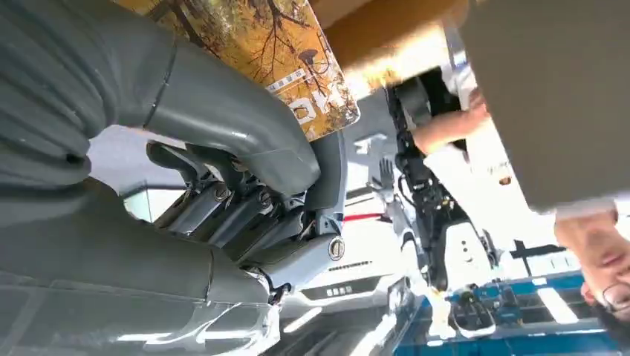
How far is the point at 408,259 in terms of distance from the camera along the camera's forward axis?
191.2 cm

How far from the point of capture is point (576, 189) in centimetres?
15.8

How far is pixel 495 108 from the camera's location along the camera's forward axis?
19.6cm

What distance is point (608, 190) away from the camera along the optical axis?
0.495 ft

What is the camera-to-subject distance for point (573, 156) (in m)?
0.165
